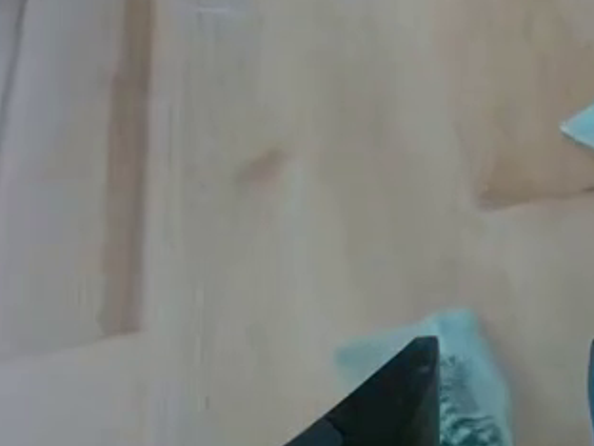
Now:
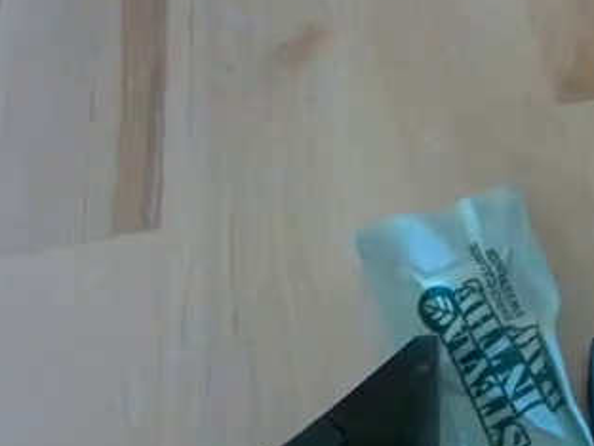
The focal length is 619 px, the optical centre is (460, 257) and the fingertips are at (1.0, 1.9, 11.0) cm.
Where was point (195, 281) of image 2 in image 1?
[172, 376]
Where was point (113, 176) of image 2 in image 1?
[102, 285]
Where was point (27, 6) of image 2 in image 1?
[28, 138]
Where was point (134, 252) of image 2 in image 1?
[120, 353]
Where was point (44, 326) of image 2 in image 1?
[43, 420]
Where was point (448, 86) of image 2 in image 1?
[387, 199]
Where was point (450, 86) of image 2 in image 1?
[389, 199]
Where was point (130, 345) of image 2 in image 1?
[116, 434]
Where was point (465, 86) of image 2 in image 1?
[401, 199]
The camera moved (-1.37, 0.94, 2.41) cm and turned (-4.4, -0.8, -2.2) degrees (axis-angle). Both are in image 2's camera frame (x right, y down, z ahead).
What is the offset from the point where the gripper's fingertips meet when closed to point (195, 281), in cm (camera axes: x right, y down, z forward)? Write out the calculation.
Same point in image 1: (172, 376)
Lens distortion: small
Corrected for the turn = (172, 376) rotated by (4.4, 0.8, 2.2) degrees = (182, 316)
Disparity in y = 316 - 281 = 35 px
Pixels from centre = 316 - 257 = 59 px
Depth = (focal length * move down - pixels from centre * move ahead) / disparity = (619 * 0.94 - 59 * 2.41) / 35 = (581.86 - 142.19) / 35 = 439.67 / 35 = 12.6 cm
Right of the camera = (x - centre x) * depth / focal length = (195 - 460) * 12.6 / 619 = -5.4 cm
Down from the camera = (y - centre y) * depth / focal length = (281 - 257) * 12.6 / 619 = 0.5 cm
From the fingertips = (right, down, depth) - fingertips = (-5.4, 0.5, 12.6) - (1.0, 1.9, 11.0) = (-6.4, -1.4, 1.6) cm
Would closing now pinch that exact spot? no
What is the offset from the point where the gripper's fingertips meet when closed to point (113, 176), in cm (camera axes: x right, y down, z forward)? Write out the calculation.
Same point in image 1: (102, 285)
Lens distortion: small
Corrected for the turn = (102, 285) rotated by (4.4, 0.8, 2.2) degrees = (113, 224)
Disparity in y = 224 - 176 = 48 px
Pixels from centre = 224 - 257 = -33 px
Depth = (focal length * move down - pixels from centre * move ahead) / disparity = (619 * 0.94 - (-33) * 2.41) / 48 = (581.86 - (-79.53)) / 48 = 661.39 / 48 = 13.8 cm
Right of the camera = (x - centre x) * depth / focal length = (113 - 460) * 13.8 / 619 = -7.7 cm
Down from the camera = (y - centre y) * depth / focal length = (176 - 257) * 13.8 / 619 = -1.8 cm
From the fingertips = (right, down, depth) - fingertips = (-7.7, -1.8, 13.8) - (1.0, 1.9, 11.0) = (-8.7, -3.7, 2.8) cm
Would closing now pinch that exact spot? no
